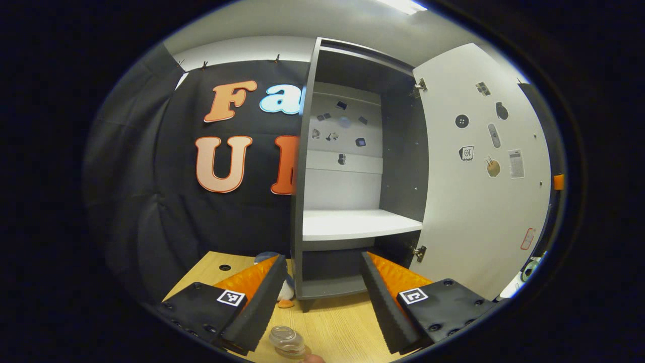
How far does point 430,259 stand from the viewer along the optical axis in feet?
1.059

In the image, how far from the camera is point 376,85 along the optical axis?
55.2 cm

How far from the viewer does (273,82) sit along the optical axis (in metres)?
0.682

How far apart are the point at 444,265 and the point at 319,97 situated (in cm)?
79.9

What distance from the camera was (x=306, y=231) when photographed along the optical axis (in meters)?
0.323

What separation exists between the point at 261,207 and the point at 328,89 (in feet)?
2.190

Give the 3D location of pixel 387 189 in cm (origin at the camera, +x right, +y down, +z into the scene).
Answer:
(26.8, 2.5, 60.9)

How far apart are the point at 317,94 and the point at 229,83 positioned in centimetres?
53.9

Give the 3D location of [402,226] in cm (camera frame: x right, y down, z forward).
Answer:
(21.9, 12.8, 37.6)

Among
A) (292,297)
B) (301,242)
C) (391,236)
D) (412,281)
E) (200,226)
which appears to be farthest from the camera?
(200,226)

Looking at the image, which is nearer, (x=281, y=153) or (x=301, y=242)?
(x=301, y=242)

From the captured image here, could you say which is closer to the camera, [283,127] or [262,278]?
[262,278]

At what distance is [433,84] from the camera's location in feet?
1.005

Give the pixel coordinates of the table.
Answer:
[332, 327]

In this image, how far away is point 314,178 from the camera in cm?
59.7

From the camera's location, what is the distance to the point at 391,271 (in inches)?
4.00

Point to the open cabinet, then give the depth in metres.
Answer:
(352,166), 0.615 metres

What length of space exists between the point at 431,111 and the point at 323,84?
471 mm

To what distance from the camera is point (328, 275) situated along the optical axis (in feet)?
1.368
